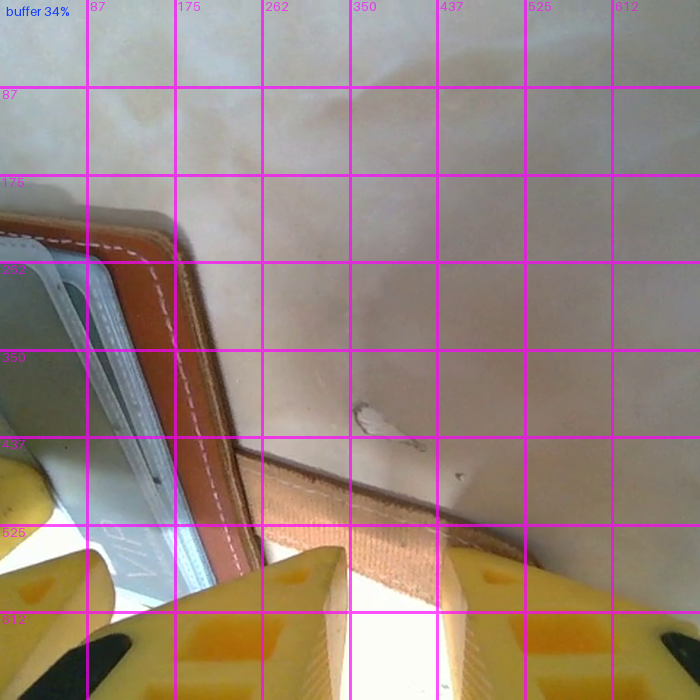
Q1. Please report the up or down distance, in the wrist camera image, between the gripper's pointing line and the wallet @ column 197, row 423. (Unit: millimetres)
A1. up by 20

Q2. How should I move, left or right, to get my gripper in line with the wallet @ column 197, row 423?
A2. left

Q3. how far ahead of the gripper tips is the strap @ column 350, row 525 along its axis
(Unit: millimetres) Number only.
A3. 9

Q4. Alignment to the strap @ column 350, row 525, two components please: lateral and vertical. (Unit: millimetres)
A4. left by 8 / up by 2

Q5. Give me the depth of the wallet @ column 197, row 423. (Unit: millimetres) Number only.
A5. 97

